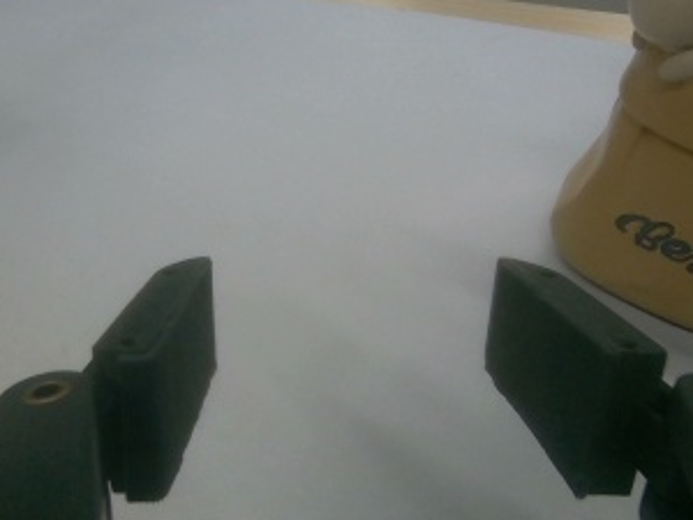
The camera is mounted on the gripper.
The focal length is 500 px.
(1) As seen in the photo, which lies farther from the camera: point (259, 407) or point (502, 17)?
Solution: It's point (502, 17).
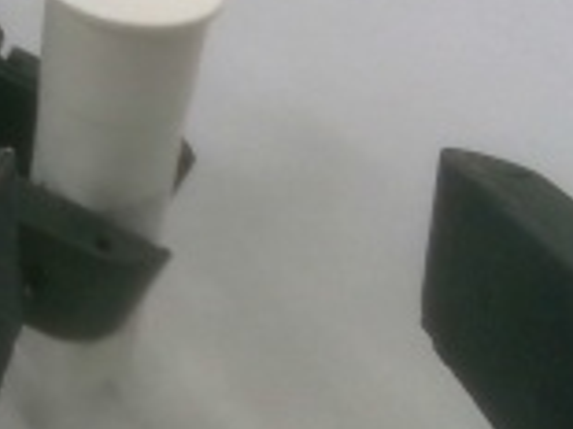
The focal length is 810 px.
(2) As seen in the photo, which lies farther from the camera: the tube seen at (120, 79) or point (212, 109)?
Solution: It's point (212, 109).
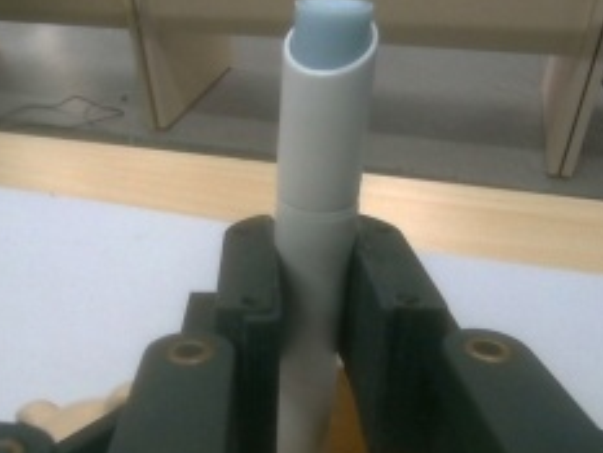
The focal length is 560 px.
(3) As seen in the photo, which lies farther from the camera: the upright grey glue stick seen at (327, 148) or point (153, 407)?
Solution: It's the upright grey glue stick seen at (327, 148).
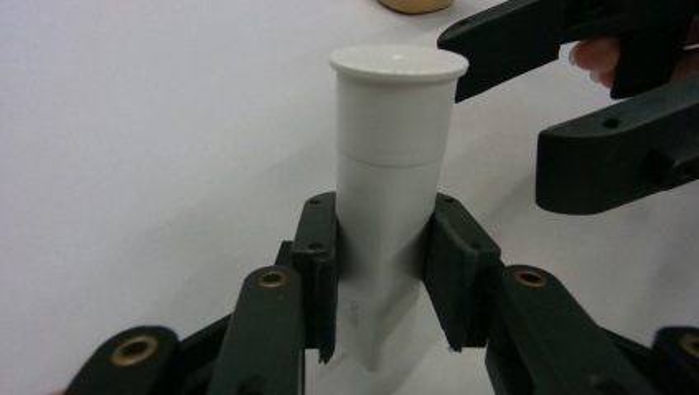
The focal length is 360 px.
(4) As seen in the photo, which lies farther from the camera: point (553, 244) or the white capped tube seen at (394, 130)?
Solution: It's point (553, 244).
